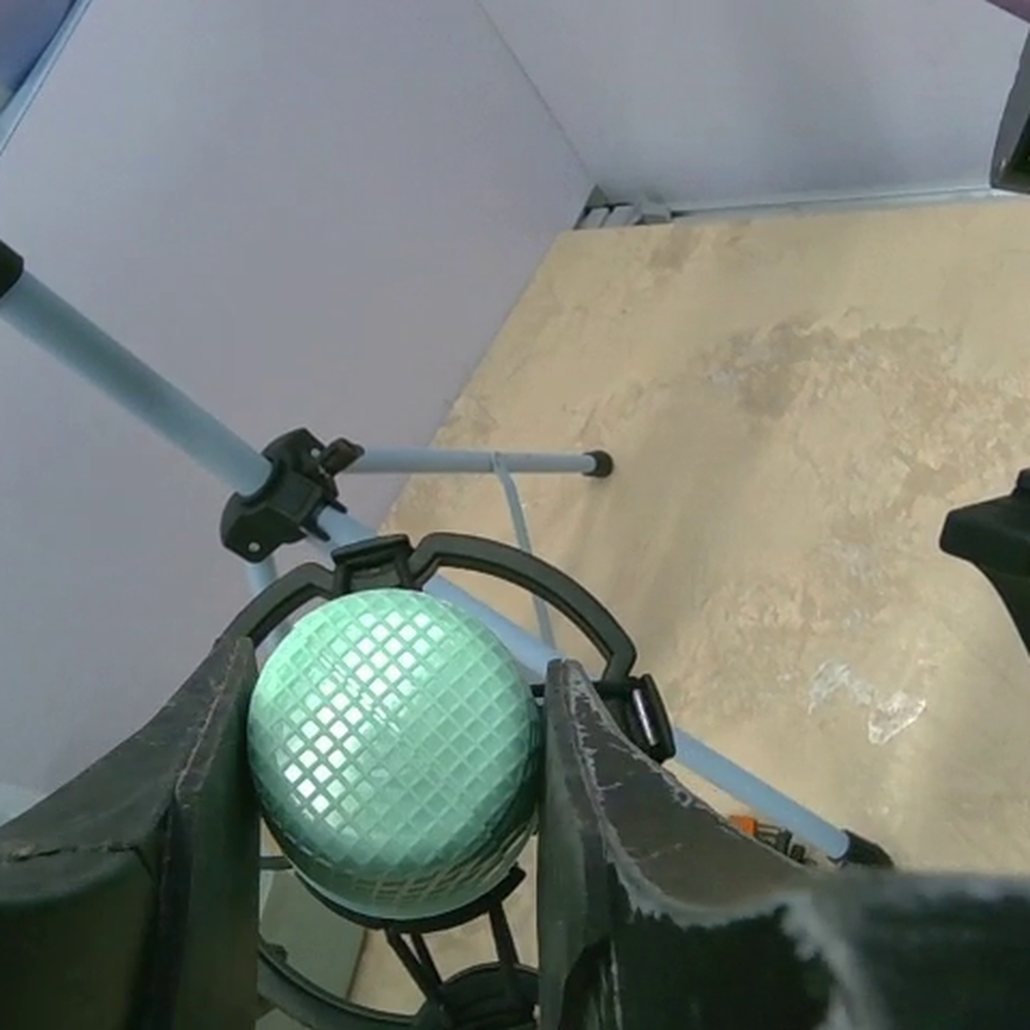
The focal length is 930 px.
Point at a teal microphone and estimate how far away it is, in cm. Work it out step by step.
Position in the image: (391, 707)
Edge pixels: (394, 591), (394, 919)
Apparent span = 919 - 591 = 328 px
Actual span ≈ 3.9 cm
Depth = focal length × actual span / apparent span = 930 × 3.9 / 328 = 11.1 cm
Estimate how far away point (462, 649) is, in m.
0.112
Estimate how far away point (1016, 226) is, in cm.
58.0
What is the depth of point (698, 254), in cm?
74.7
